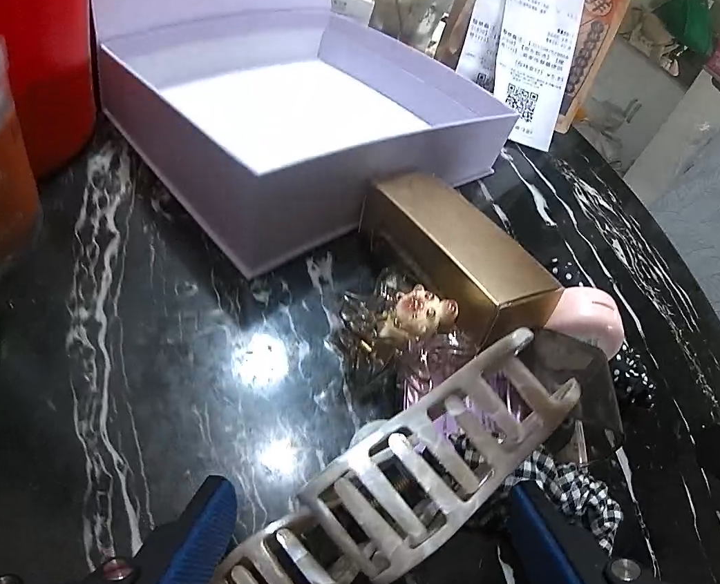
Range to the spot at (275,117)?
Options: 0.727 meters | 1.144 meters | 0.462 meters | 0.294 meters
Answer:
0.294 meters
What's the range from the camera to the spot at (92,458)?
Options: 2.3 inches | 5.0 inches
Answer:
5.0 inches
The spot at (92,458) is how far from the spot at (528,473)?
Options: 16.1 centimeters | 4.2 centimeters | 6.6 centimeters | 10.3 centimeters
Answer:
16.1 centimeters
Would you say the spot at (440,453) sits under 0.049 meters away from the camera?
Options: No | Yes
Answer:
No
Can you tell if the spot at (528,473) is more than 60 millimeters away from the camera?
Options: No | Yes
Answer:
Yes
